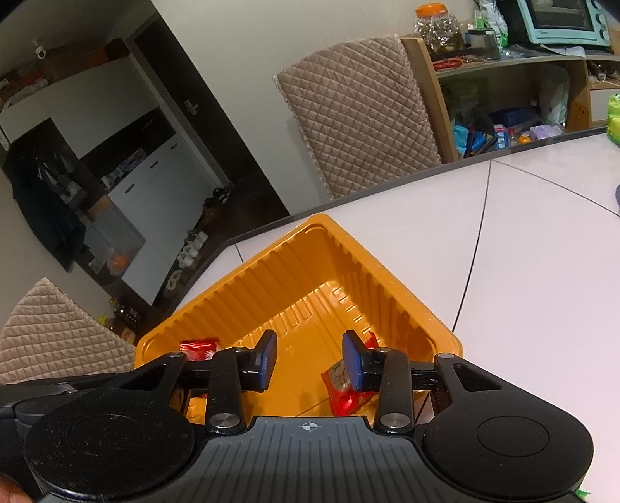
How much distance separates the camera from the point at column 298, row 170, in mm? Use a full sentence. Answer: Measured from the camera, the point at column 298, row 170 is 1292 millimetres away.
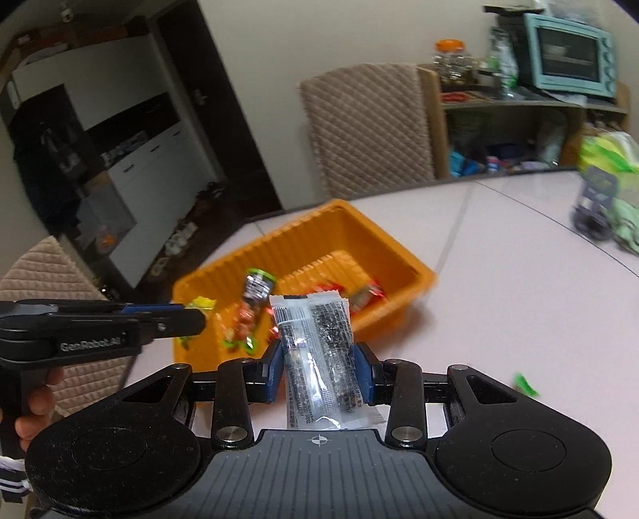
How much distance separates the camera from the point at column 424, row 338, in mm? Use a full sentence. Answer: Measured from the camera, the point at column 424, row 338 is 300 millimetres away.
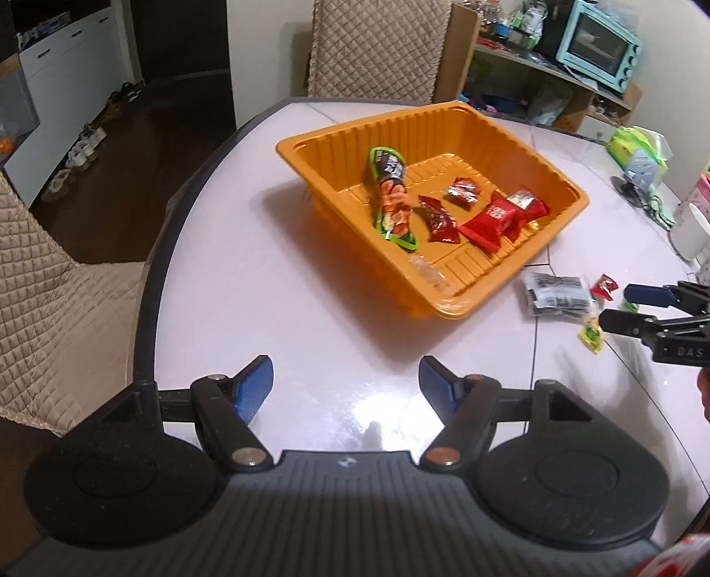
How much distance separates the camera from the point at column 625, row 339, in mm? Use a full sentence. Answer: Measured from the camera, the point at column 625, row 339 is 269 millimetres away.
